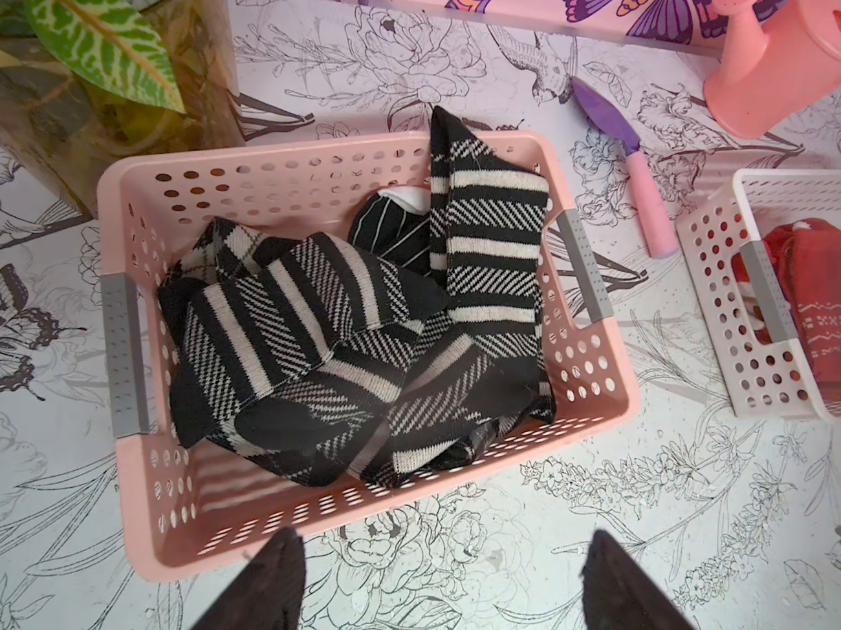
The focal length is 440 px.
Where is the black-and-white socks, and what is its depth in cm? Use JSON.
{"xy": [329, 346], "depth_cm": 26.4}
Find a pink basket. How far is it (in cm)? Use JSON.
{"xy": [143, 464], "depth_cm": 20.6}
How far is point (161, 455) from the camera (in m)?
0.23
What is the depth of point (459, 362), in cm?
28.7
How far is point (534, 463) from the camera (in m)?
0.34
